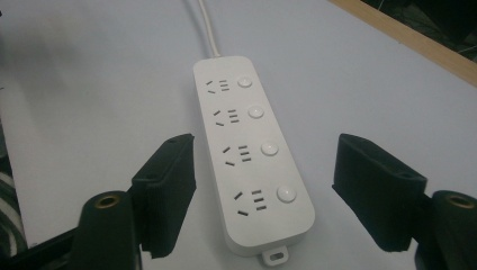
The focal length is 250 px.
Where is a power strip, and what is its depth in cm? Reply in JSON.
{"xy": [267, 210], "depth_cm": 17.8}
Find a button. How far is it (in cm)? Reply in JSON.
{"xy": [285, 192], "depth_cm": 18.6}
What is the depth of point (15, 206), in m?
0.200
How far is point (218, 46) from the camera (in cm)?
34.1
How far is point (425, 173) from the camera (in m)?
0.239
